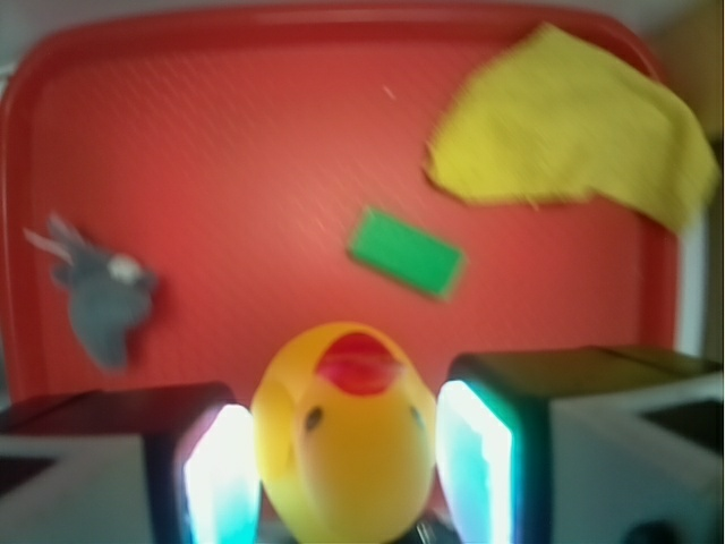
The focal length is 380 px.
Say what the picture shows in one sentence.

The picture shows a yellow rubber duck between a gripper's fingers, above a red tray with a few small items in it.

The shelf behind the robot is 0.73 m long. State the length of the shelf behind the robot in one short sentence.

The shelf behind the robot is 0.73 m long.

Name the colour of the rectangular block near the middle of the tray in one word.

Green

So how far away from us is the red tray @ (228, 146) in this picture?

21.1 cm

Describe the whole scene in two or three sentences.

A robot gripper is holding a yellow rubber duck with a red beak above a red tray. In the tray are a green block, a yellow cloth and a small grey toy mouse.

